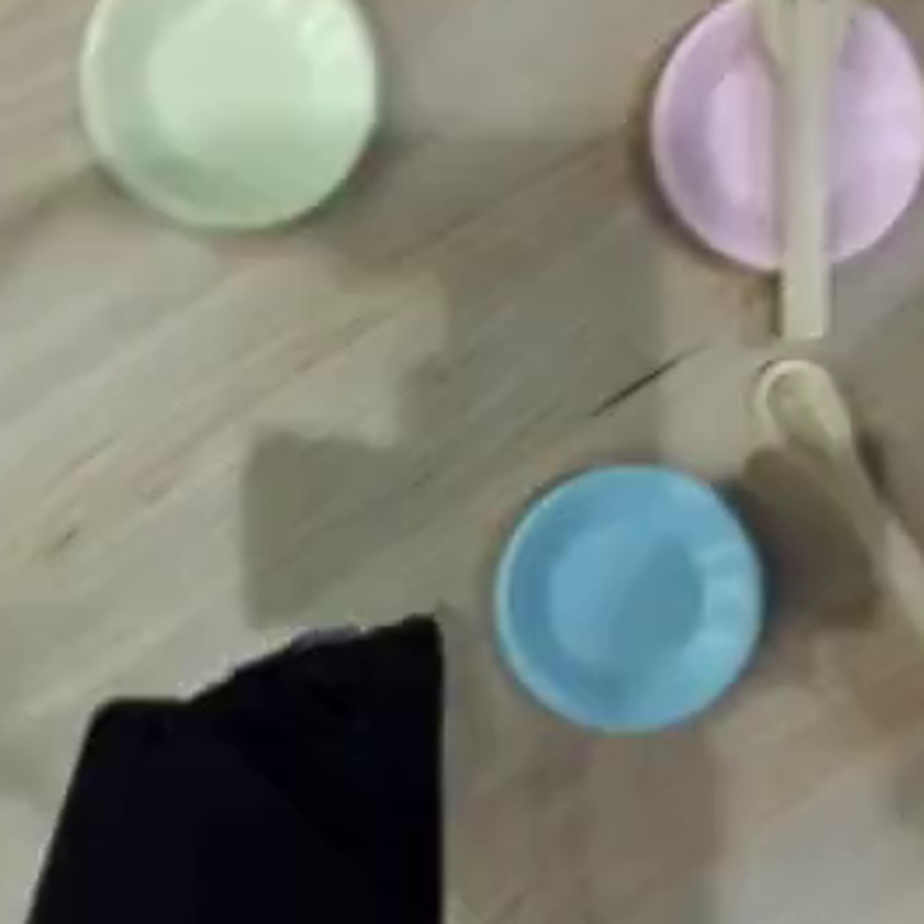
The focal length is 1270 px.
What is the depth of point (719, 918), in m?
0.398
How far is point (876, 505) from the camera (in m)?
0.382
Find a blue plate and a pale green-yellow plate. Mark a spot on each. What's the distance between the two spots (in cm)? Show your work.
Blue plate: pixel (635, 561), depth ≈ 37.8 cm
Pale green-yellow plate: pixel (229, 68), depth ≈ 35.1 cm
Offset across the image ≈ 17.8 cm
Depth offset = 37.8 - 35.1 = 2.7 cm
Straight-line distance = √(offset across the image² + depth offset²) = √(17.8² + 2.7²) = 18.0 cm
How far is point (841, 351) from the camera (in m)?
0.379
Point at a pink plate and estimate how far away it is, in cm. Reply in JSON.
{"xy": [712, 99], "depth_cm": 35.8}
